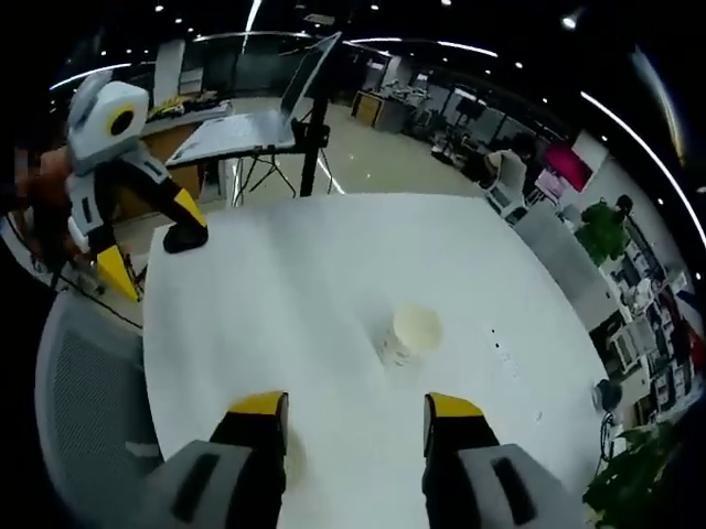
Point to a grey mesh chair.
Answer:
(77, 386)

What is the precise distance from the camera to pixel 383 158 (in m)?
2.776

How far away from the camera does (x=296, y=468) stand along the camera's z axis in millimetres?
205

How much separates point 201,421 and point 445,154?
4550 millimetres

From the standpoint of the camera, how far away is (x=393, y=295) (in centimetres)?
41.3

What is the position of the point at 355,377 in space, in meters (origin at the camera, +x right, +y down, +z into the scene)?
(0.002, 0.133, 0.303)

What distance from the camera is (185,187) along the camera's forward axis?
1302 millimetres

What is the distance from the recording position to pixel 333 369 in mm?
303

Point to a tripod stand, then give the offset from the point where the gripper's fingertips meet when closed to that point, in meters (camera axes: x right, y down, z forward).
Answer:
(317,135), offset (-0.106, -0.430, 0.370)

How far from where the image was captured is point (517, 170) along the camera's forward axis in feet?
4.341

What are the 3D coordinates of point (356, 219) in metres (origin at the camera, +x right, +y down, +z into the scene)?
(0.005, -0.146, 0.529)

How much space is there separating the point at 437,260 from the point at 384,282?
0.170 metres

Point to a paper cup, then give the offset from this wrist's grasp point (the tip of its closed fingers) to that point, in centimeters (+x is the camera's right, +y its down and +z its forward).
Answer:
(408, 331), offset (5.6, 0.6, 15.0)

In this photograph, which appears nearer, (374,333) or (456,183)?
(374,333)

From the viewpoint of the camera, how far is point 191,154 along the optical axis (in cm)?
31.3

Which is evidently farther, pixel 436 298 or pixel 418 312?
pixel 436 298

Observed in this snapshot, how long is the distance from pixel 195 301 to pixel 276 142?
1.051ft

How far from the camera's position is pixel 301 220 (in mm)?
479

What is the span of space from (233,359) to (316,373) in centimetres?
11.6
